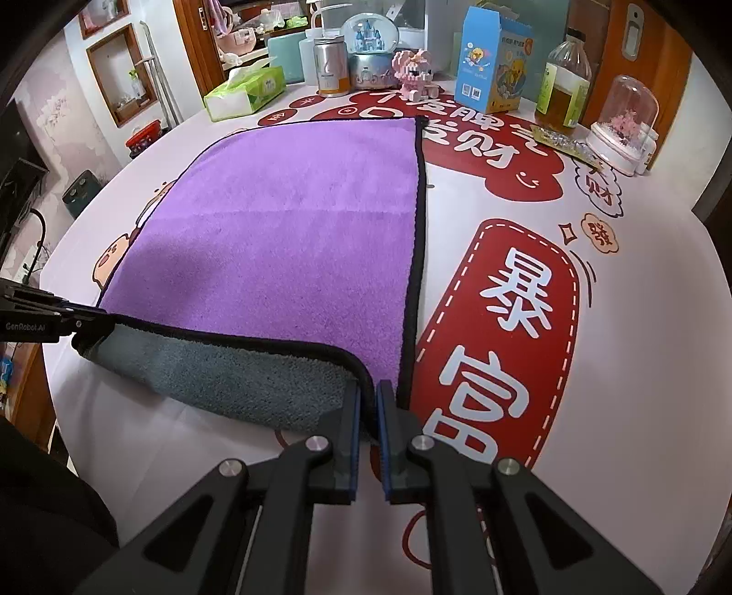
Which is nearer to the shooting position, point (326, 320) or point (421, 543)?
point (421, 543)

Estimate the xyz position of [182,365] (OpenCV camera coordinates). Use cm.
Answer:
(-11.5, 3.1, 14.4)

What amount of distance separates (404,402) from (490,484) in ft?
0.251

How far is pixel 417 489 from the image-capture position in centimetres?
6.4

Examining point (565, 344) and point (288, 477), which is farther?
point (565, 344)

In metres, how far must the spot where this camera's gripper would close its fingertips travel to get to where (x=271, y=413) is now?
0.053

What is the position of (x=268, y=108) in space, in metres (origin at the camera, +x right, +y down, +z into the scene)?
(-0.167, -0.349, 0.356)

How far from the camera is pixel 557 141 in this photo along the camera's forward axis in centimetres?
27.7

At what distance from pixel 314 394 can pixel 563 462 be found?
0.150 metres

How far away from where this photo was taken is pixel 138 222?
23.9cm

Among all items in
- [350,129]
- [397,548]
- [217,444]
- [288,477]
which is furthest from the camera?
[350,129]

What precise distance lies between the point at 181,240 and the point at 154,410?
148 mm

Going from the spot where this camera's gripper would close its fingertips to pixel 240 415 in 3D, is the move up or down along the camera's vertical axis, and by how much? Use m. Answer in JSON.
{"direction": "down", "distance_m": 0.018}

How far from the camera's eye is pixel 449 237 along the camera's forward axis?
0.639 ft

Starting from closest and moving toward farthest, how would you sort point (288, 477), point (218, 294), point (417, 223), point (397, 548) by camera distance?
1. point (288, 477)
2. point (397, 548)
3. point (218, 294)
4. point (417, 223)

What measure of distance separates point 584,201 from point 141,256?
0.467 m

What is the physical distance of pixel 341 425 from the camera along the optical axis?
0.087 meters

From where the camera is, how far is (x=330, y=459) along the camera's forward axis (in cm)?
7.3

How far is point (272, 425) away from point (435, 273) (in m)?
0.137

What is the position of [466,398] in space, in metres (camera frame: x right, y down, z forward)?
(0.054, 0.046, 0.142)

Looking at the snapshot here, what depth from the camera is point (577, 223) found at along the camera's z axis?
0.669 feet

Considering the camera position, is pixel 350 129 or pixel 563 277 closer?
pixel 563 277

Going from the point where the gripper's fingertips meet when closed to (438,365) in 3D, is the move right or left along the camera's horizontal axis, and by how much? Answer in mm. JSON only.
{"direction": "right", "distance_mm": 39}

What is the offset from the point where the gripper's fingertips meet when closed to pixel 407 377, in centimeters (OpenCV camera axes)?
(2.0, -0.3, 1.4)

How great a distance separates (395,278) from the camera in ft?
0.573

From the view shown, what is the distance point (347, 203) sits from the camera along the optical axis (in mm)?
209

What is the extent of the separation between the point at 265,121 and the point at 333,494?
0.446m
